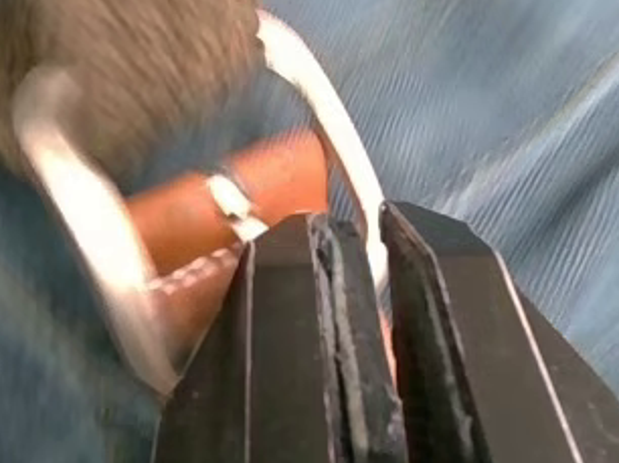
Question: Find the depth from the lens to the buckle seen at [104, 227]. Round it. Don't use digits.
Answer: nine centimetres

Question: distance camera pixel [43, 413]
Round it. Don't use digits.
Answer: eleven centimetres

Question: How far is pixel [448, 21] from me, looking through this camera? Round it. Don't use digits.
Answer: fifteen centimetres

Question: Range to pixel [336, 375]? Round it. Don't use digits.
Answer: seven centimetres

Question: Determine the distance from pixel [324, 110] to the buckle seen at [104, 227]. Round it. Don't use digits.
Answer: three centimetres

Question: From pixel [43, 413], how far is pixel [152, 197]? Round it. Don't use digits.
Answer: four centimetres

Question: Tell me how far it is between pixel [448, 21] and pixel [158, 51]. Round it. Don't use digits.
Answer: seven centimetres

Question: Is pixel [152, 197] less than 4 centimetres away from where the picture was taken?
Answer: no

